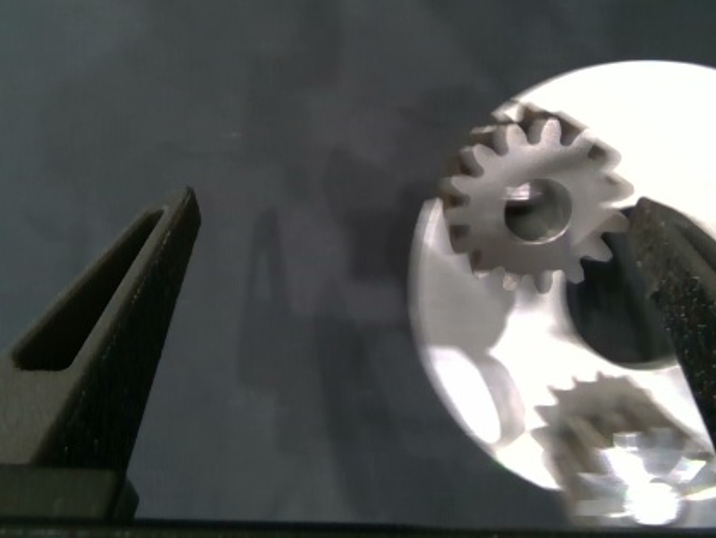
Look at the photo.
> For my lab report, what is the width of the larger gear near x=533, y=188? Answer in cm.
3.6 cm
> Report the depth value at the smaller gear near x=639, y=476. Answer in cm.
15.4 cm
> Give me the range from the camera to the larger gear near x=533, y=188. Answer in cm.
12.4 cm
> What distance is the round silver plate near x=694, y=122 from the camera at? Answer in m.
0.174 m
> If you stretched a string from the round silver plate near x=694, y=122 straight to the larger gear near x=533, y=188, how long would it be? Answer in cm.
8.6 cm
